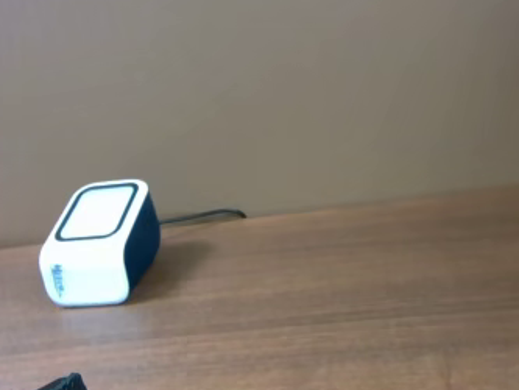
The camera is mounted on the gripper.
- Could a parallel gripper set to 30 cm close around the white barcode scanner? (yes/no)
- Yes
- Estimate the distance between the camera and the white barcode scanner. Round it.
- Looking through the camera, the white barcode scanner is about 48 cm away.
